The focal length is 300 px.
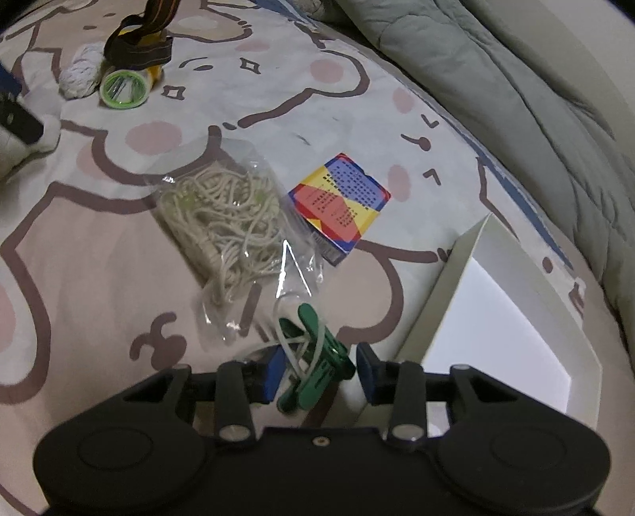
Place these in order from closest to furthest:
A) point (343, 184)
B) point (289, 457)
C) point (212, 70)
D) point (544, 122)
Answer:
1. point (289, 457)
2. point (343, 184)
3. point (212, 70)
4. point (544, 122)

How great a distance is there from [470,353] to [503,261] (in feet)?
0.337

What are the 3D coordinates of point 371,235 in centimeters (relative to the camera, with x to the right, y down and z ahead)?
(3.9, -3.2, 23.6)

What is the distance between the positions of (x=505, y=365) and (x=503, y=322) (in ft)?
0.146

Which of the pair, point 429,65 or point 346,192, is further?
point 429,65

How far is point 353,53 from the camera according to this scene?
0.317m

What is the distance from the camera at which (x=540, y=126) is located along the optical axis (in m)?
0.402

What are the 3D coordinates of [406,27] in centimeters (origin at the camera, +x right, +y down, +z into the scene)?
(15.3, -45.7, 38.7)

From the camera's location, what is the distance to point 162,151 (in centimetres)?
18.6

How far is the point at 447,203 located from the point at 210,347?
0.269 meters

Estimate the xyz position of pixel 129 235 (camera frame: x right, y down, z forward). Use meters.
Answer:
(-0.120, -0.025, 0.154)

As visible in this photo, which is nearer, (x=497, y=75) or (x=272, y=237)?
(x=272, y=237)

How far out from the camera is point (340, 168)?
230 mm

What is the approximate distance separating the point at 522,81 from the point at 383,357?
602 mm

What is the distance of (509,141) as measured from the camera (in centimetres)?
42.0

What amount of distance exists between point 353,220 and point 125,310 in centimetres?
16.3

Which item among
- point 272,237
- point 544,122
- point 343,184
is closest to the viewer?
point 272,237

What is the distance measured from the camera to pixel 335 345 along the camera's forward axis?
0.486ft

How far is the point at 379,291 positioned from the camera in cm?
21.6

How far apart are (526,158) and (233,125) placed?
19.79 inches

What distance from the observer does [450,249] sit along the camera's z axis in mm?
270

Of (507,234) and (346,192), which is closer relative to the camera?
(346,192)

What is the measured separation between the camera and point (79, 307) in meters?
0.126
